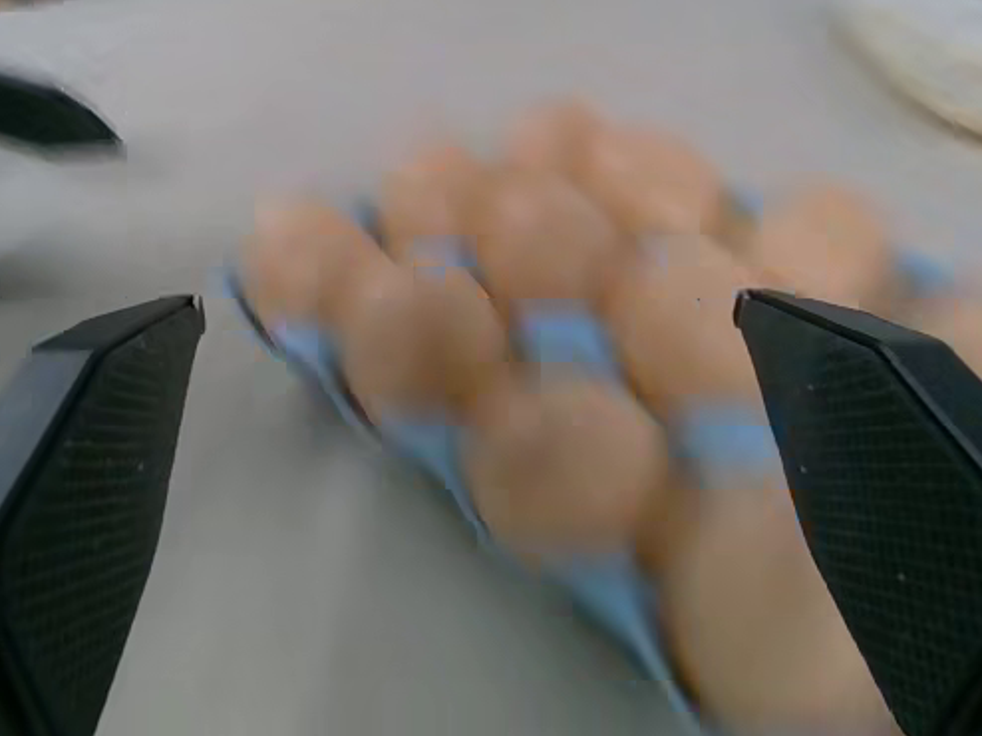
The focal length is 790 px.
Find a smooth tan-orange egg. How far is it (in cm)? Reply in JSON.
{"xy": [567, 460], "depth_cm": 15.3}
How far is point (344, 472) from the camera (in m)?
0.201
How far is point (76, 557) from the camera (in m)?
0.066
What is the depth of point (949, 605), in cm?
6.3
